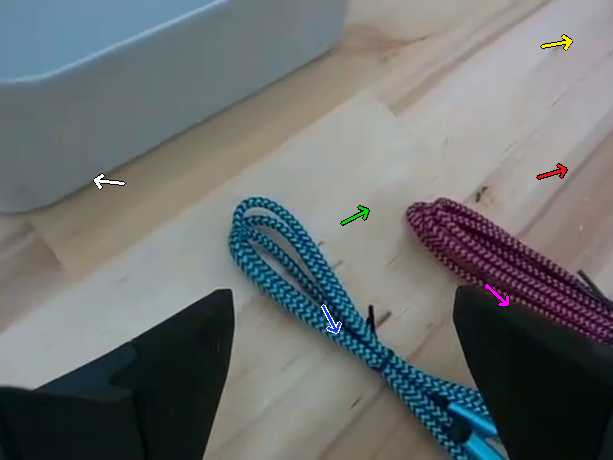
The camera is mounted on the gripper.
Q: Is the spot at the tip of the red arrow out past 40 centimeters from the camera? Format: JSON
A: {"estimate": false}
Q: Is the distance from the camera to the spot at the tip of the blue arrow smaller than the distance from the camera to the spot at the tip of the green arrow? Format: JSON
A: {"estimate": true}
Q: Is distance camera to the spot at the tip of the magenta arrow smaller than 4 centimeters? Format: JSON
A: {"estimate": false}
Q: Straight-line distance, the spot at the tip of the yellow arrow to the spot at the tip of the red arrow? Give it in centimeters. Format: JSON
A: {"estimate_cm": 9.3}
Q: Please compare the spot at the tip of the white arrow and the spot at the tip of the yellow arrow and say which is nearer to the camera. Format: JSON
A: {"estimate": "spot at the tip of the white arrow"}
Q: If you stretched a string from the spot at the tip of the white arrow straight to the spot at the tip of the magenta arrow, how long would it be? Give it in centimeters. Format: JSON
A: {"estimate_cm": 14.8}
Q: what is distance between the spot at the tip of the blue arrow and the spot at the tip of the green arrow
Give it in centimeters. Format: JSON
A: {"estimate_cm": 5.4}
